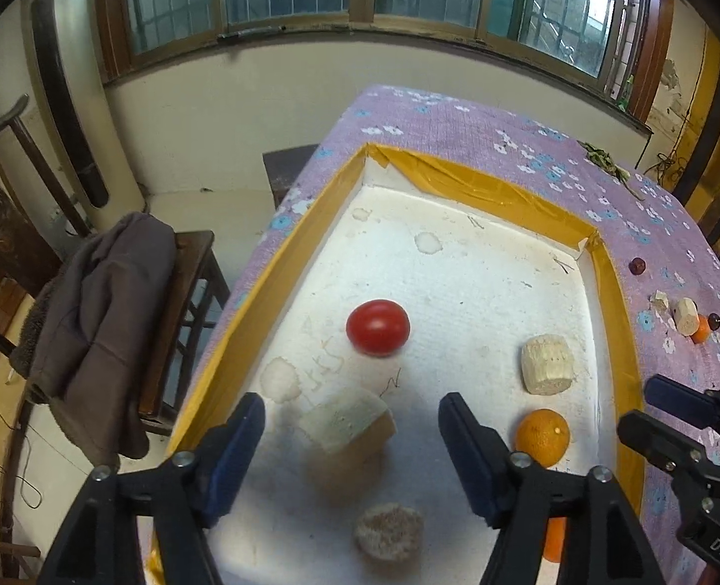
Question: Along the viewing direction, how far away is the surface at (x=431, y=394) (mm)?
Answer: 155

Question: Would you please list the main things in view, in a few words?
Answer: Tray, tomato, orange fruit, pale chunks, tablecloth, gripper, chair, dark garment, windows

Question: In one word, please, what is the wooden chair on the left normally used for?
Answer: Sitting

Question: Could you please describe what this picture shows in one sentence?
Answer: A gripper's dark fingers reach over a white tray with yellow-taped edges that holds a few pieces of produce, on a table with a floral purple cloth in a room with windows.

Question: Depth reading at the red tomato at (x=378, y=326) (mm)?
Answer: 150

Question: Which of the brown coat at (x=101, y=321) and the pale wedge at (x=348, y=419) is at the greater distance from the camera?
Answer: brown coat

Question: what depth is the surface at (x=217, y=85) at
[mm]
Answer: 1040

